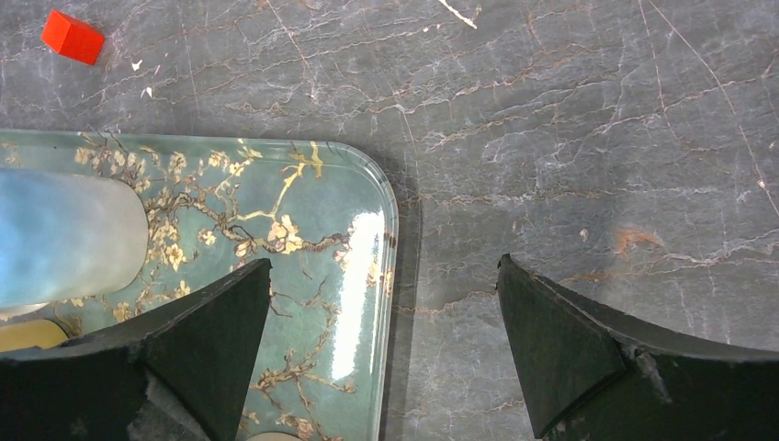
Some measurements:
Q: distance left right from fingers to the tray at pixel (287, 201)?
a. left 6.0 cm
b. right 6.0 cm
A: a
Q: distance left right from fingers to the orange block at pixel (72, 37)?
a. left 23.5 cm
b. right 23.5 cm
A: a
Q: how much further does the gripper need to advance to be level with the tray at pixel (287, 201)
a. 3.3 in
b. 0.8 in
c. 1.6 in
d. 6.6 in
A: a
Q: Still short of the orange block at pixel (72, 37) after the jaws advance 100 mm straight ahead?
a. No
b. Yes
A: b
